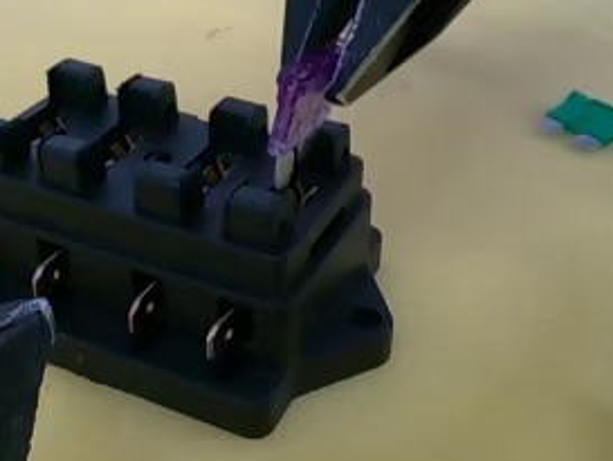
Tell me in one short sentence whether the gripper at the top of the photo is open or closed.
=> The gripper is closed on an object.
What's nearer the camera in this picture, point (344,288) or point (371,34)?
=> point (371,34)
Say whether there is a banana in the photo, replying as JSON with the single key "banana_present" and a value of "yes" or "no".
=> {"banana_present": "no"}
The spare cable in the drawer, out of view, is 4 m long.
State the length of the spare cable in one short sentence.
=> The spare cable is 4 m long.
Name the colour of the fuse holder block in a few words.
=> Black
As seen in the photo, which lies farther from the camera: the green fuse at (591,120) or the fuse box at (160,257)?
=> the green fuse
